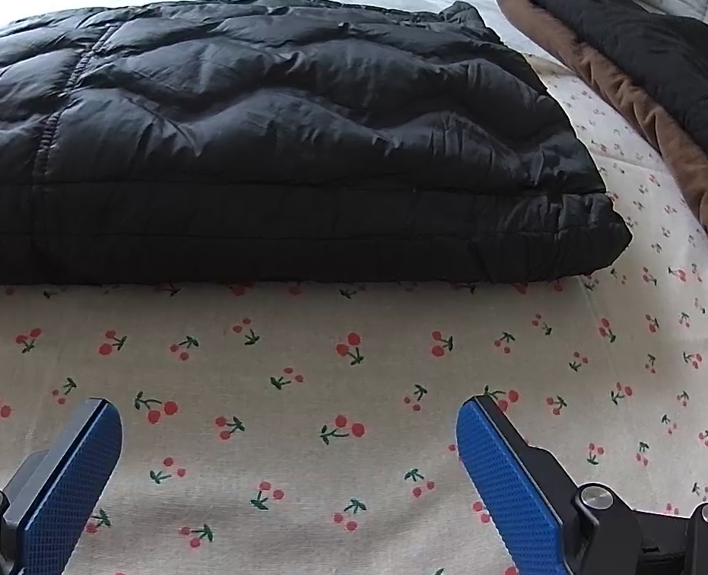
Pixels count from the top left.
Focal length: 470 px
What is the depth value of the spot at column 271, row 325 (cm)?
22.0
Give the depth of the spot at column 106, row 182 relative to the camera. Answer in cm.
18.1
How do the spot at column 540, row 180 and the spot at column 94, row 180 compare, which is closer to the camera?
spot at column 94, row 180
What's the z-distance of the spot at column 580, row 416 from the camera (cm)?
21.4
